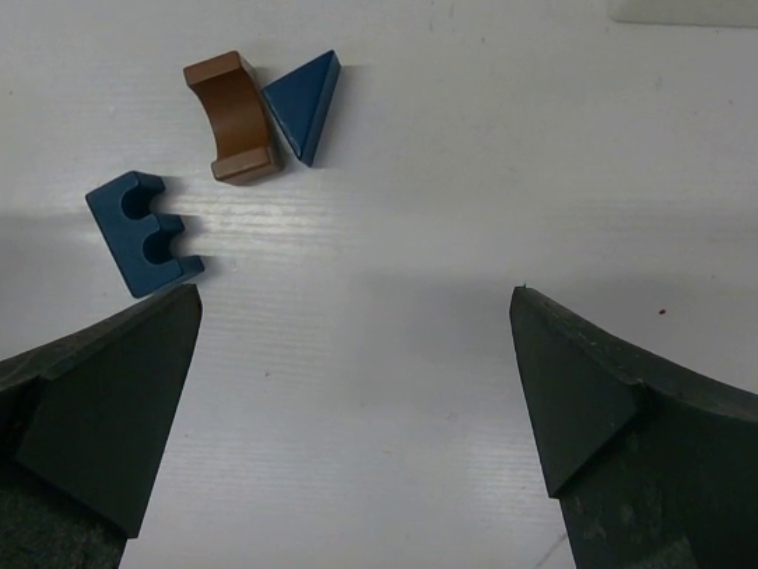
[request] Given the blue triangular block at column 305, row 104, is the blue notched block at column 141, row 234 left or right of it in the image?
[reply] left
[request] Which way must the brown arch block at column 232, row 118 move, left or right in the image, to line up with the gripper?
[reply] right
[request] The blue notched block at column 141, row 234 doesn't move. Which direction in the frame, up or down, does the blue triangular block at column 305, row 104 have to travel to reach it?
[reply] down
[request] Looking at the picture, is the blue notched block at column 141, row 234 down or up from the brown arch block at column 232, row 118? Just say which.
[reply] down
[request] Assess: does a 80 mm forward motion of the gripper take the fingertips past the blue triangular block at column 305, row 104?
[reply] No
